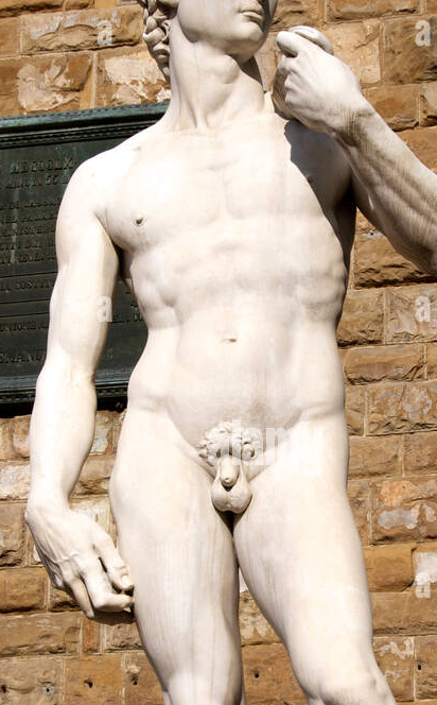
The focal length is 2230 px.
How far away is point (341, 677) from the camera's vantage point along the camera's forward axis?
4436mm

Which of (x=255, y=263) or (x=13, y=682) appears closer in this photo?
(x=255, y=263)

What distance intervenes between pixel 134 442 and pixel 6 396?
323cm

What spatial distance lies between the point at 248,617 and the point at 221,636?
2936mm

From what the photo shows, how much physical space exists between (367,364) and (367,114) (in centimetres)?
308

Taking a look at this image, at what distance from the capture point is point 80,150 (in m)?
8.32

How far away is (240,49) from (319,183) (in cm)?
43

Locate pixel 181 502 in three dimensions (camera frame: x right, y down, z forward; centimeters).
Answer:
(-8, 32, 475)

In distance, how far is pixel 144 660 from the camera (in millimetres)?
7560

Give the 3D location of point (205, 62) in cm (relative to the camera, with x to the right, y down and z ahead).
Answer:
(-3, -66, 518)

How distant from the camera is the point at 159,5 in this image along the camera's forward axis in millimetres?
5271

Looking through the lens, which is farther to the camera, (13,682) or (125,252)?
(13,682)

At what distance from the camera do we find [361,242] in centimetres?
803

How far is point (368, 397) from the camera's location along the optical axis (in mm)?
7763

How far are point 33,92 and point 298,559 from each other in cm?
424

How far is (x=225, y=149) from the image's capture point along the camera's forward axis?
16.6ft

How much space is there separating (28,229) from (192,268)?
3.43m

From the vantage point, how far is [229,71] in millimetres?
5178

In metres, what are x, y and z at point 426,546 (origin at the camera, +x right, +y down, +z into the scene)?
(0.71, 0.65, 7.52)

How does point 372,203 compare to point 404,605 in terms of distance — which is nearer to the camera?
point 372,203

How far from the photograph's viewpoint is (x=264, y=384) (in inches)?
187
